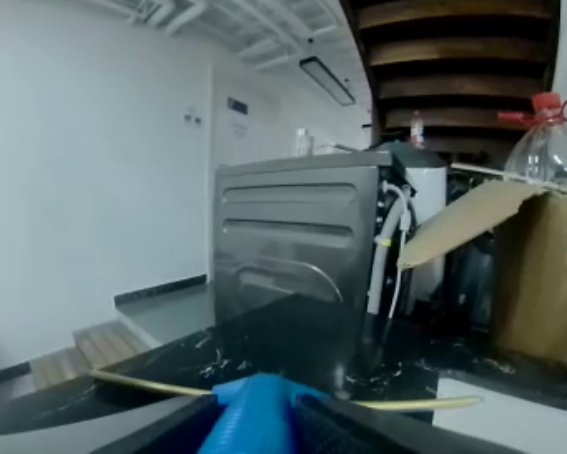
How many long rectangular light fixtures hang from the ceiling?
There is one long rectangular light fixture.
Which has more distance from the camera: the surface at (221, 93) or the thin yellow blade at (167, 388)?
The surface at (221, 93), it's more distant.
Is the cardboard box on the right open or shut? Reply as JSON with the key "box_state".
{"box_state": "open"}
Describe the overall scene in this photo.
A grey metal appliance stands beyond a glossy black surface with white veining, in a room with white walls. To the right are hoses, an open cardboard box and a clear plastic container with a red top, with dark wooden stairs overhead. The blue and black gripper shows along the bottom edge.
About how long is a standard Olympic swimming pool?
50 metres
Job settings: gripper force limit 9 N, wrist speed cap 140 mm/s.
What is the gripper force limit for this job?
9 N
